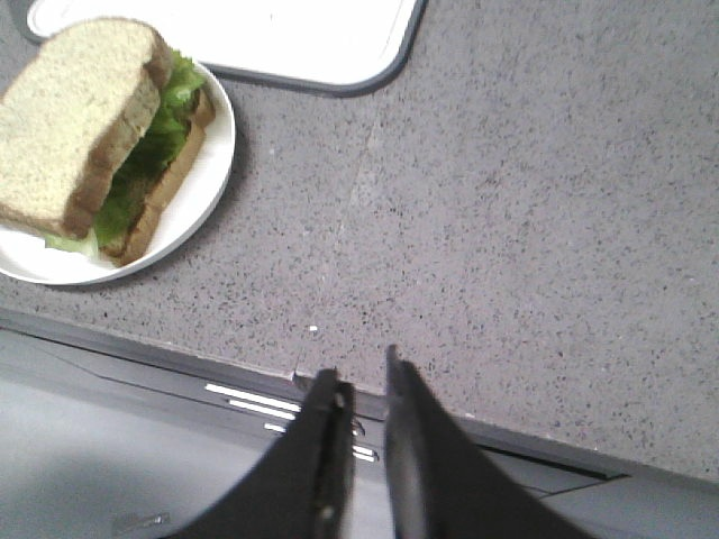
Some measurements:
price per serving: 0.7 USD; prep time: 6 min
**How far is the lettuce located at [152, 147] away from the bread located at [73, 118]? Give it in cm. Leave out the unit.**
4.7

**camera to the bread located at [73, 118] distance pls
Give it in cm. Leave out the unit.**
31.0

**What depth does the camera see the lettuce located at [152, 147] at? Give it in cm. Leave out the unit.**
34.5

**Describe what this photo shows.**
A sandwich with a leafy green filling sits on a round plate at the upper left, next to part of a white item with a dark rim. Much of the speckled surface is empty. Dark, blurry gripper fingers reach in from the bottom edge.

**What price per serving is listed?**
The listed price per serving is 0.7 USD.

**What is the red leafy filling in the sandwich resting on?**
The leafy filling is green; it's on bread.

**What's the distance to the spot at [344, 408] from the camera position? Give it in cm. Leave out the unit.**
10.6

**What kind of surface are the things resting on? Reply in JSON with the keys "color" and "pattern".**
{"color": "grey", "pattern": "speckled"}

